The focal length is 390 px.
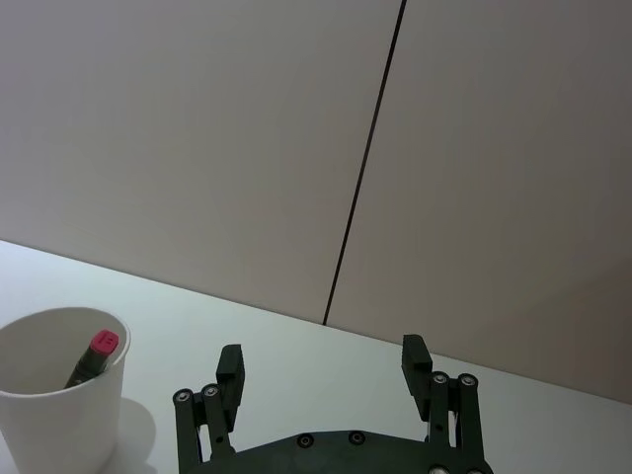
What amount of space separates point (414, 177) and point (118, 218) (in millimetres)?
378

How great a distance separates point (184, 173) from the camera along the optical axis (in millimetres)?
470

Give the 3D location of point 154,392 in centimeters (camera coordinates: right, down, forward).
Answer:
(-15.6, 15.3, 38.0)

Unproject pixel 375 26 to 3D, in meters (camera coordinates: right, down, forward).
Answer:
(0.061, -0.206, 0.376)

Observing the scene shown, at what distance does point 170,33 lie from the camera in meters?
0.41

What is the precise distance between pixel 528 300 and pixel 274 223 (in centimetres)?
32.2

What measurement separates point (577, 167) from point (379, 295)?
25.7 cm

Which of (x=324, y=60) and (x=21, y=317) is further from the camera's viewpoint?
(x=324, y=60)

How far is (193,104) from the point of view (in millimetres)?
434

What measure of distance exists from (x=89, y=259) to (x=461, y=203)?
0.49 meters

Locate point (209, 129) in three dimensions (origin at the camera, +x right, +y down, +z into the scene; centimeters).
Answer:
(-11.8, -12.3, 44.3)

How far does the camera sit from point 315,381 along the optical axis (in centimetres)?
43.6

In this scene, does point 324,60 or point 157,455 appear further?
point 324,60

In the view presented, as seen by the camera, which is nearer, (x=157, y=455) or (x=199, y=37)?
(x=157, y=455)

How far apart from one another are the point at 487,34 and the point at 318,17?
16.1cm

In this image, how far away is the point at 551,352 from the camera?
48.9 centimetres

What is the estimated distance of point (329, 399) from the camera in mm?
418

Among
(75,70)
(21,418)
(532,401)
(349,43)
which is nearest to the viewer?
(21,418)

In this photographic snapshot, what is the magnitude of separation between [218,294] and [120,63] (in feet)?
1.00

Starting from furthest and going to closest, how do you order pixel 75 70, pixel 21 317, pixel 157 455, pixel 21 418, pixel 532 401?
pixel 532 401 → pixel 75 70 → pixel 157 455 → pixel 21 317 → pixel 21 418

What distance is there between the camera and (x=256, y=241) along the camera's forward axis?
0.49 m

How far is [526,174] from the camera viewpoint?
0.41m

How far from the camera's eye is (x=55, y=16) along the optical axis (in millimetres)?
415
